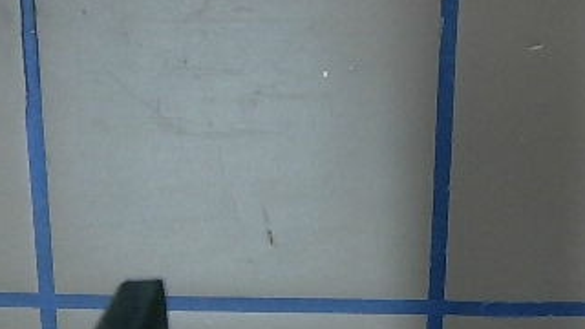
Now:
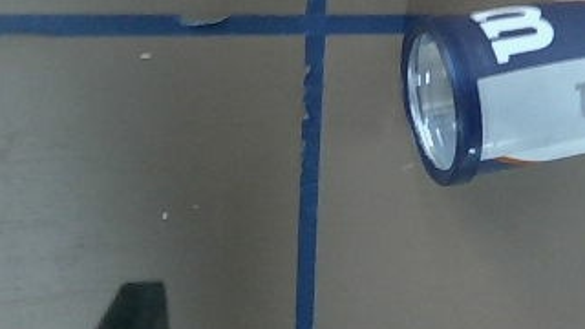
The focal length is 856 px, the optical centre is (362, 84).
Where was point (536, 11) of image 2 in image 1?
moved
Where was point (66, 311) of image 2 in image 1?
[245, 147]
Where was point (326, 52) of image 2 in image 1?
out of view
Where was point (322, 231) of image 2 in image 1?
[458, 99]
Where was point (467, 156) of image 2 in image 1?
moved
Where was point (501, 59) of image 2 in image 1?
moved
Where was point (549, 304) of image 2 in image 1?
out of view
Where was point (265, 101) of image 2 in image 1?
out of view
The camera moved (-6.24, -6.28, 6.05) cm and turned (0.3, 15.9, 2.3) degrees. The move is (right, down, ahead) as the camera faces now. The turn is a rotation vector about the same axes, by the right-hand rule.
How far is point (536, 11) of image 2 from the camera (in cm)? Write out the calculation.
In image 1: it moved, so can't triangulate
Depth by eye ≈ 37.5 cm
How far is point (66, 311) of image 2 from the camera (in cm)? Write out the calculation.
In image 1: (245, 147)
Lens distortion: small
Without the rotation = (245, 147) rotated by (-0.3, -15.9, -2.3) degrees = (-10, 167)
Shift in y = 167 - 311 = -144 px
Pixels from centre = 167 - 84 = 83 px
Depth = (focal length · move down - pixels from centre · move ahead) / shift = (856 · (-6.28) - 83 · 6.05) / (-144) = (-5375.68 - 502.15) / (-144) = -5877.83 / (-144) = 40.8 cm
